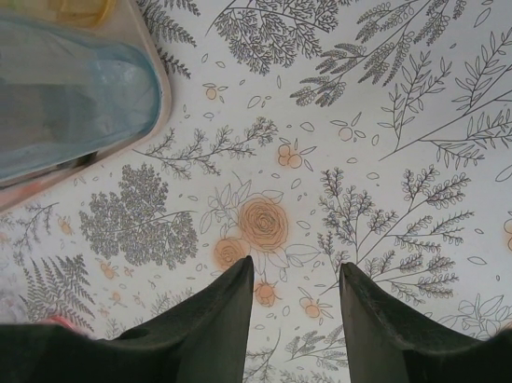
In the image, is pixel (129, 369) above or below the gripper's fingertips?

In the image, pixel (129, 369) is below the gripper's fingertips.

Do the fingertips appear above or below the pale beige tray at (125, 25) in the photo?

In the photo, the fingertips are below the pale beige tray at (125, 25).

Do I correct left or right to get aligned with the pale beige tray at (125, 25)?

Going by the photo, left.

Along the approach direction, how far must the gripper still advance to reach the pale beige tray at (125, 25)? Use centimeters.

Around 17.0 cm forward.

